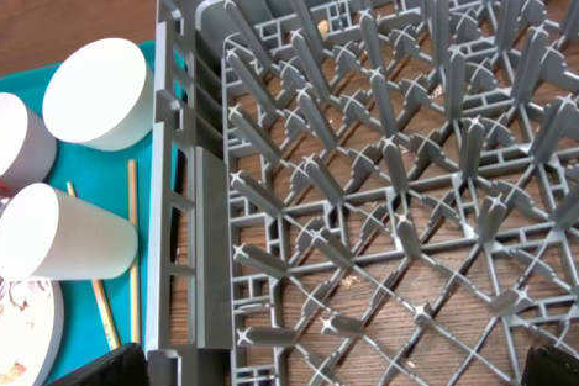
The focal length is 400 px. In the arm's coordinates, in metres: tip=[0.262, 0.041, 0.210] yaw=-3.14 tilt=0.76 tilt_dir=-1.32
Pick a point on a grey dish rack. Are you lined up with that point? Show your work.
Grey dish rack: pixel (194, 148)
Spot straight below the gripper: (403, 351)
Error right in the picture ≈ -0.158 m
Error up in the picture ≈ 0.155 m
Picture right, in the arm's axes = (cos(yaw), sin(yaw)) = (cos(-3.14), sin(-3.14)) = (-1.000, -0.002)
Picture up, in the arm's axes = (-sin(yaw), cos(yaw)) = (0.002, -1.000)
Move = error right · picture right + error up · picture up = -0.158 · (-1.000, -0.002) + 0.155 · (0.002, -1.000) = (0.158, -0.155) m
New position = tip + move = (0.262, 0.041) + (0.158, -0.155) = (0.420, -0.114) m
Distance to move = √(0.158² + (-0.155)²) = 0.221 m
Lined up (within 0.02 m)? 0.221 ≥ 0.02, so no
